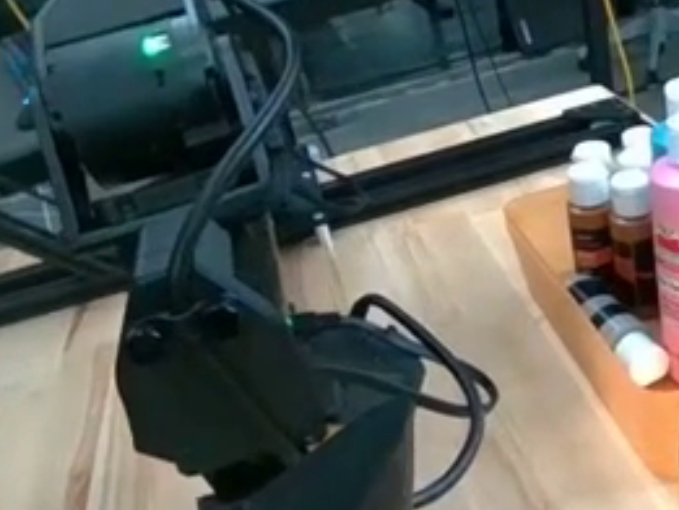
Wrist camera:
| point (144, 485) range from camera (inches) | 21.5 |
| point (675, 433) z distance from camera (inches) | 15.8 |
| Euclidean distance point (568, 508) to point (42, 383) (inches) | 17.1 |
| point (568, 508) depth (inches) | 16.9 |
